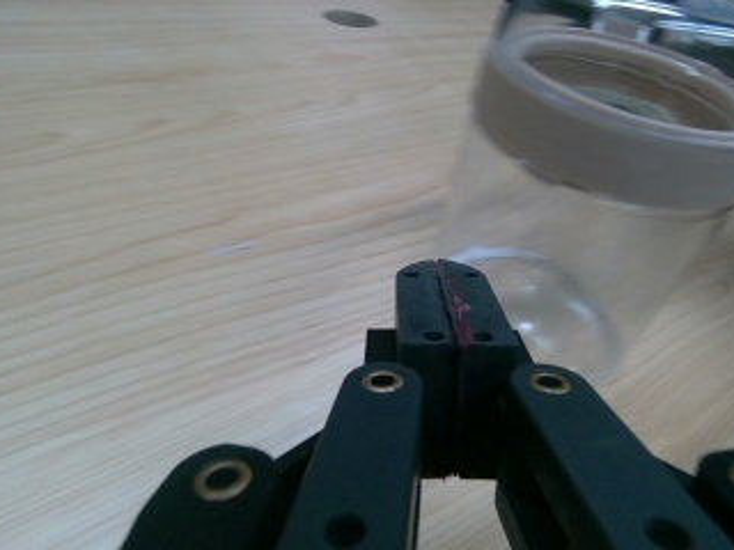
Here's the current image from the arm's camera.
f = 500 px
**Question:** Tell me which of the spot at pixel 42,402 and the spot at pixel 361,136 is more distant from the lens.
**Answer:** spot at pixel 361,136

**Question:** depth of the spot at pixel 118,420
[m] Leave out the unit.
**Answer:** 0.140

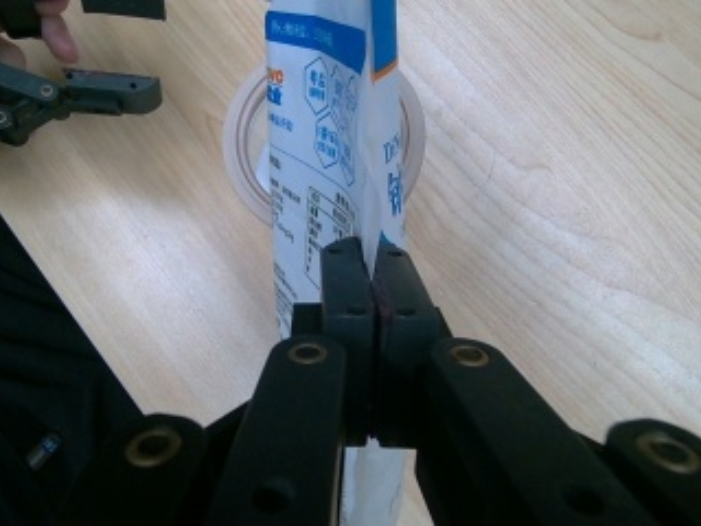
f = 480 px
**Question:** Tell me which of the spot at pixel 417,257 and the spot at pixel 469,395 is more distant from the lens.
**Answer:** spot at pixel 417,257

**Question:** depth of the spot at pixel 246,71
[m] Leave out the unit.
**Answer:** 0.284

